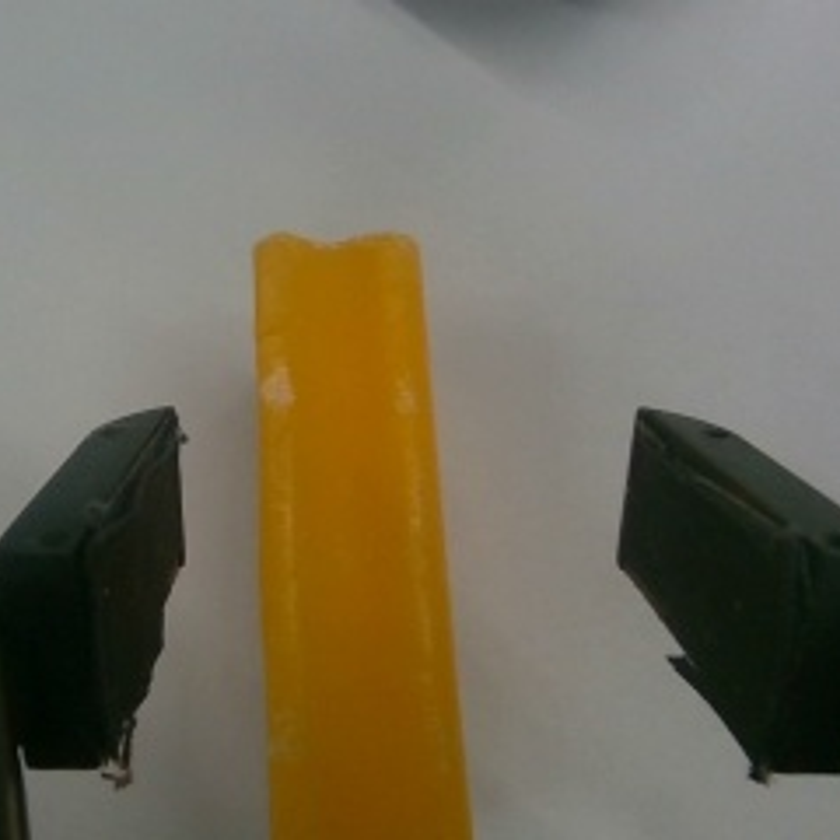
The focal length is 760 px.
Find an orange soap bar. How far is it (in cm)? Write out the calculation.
Position in the image: (369, 778)
Edge pixels: (260, 541), (442, 534)
Span in the image = √((442 − 260)² + (541 − 534)²) = 182 px
Real span ≈ 2.7 cm
Distance = focal length × real span / span in the image = 760 × 2.7 / 182 = 11.3 cm
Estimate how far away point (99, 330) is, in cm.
19.5
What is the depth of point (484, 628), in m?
0.175
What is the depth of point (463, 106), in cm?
21.1
